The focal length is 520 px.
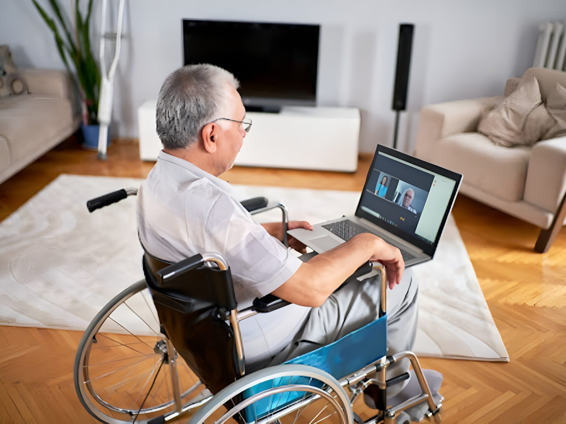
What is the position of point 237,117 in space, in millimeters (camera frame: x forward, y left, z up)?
(1155, 101, 211)

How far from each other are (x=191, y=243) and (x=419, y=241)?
2.51 feet

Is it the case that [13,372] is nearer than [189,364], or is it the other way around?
[189,364]

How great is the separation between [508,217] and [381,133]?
4.20 ft

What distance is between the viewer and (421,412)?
5.05 ft

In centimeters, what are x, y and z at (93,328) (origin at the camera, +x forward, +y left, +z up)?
(137, 50, -31)

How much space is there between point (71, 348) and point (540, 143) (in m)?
2.23

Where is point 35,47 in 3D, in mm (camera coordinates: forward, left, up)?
(4004, 1911, 1267)

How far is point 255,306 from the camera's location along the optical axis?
104 cm

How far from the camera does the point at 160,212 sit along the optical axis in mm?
1075

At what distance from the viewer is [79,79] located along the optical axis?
3883mm

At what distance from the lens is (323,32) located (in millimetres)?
3737

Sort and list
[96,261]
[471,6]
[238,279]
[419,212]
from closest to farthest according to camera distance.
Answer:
[238,279] → [419,212] → [96,261] → [471,6]

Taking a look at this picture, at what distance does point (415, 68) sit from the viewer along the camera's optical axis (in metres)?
3.75

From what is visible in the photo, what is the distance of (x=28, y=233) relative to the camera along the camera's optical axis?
264 cm

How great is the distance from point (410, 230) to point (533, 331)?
2.76 feet

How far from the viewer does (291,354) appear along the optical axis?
1247 mm

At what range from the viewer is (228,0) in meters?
3.75

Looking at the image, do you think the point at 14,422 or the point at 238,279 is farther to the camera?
the point at 14,422

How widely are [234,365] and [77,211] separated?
2148mm

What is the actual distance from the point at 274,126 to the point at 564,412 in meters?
2.50

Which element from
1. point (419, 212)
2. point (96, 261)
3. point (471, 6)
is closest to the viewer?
point (419, 212)

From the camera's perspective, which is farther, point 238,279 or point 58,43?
point 58,43
